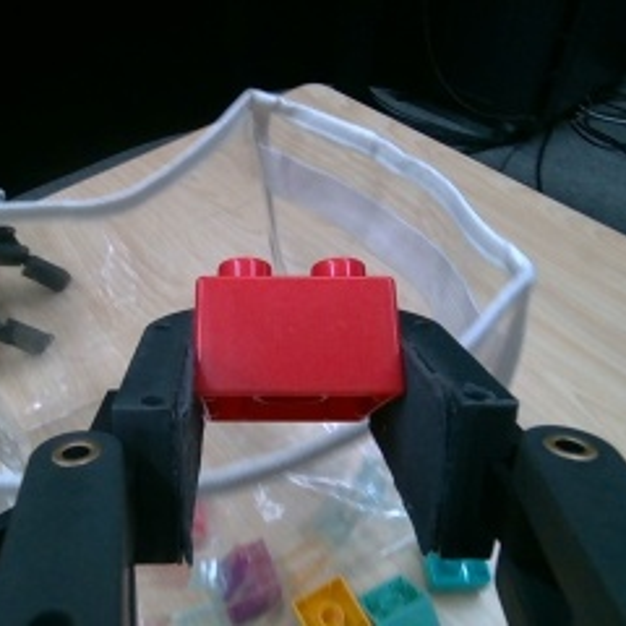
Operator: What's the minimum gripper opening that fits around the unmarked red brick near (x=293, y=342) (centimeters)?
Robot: 2.4 centimeters
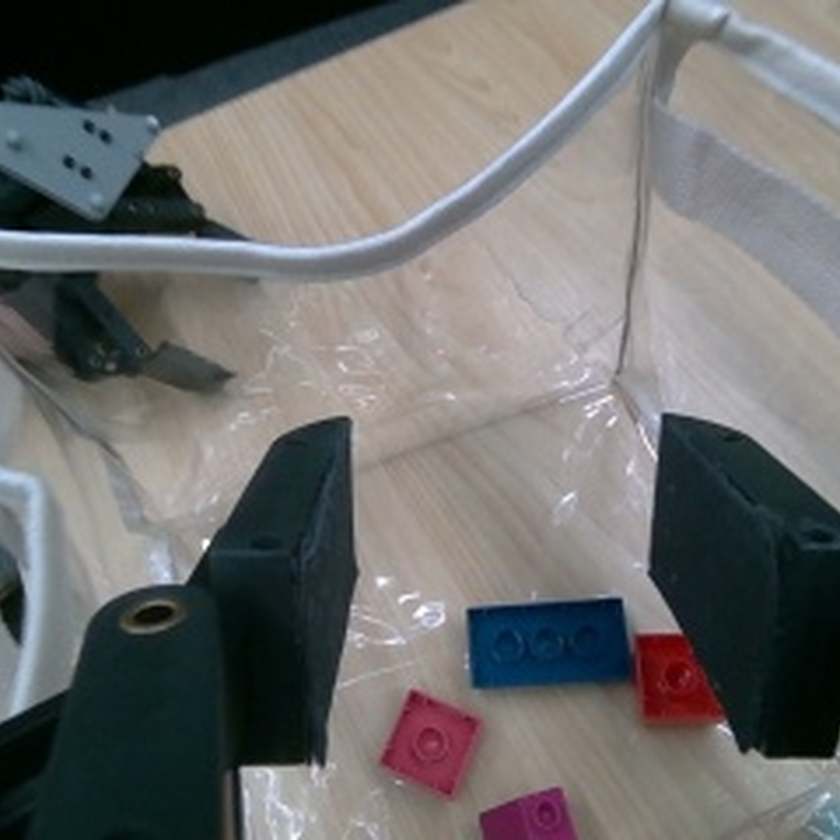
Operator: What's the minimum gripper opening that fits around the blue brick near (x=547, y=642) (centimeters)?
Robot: 3.1 centimeters
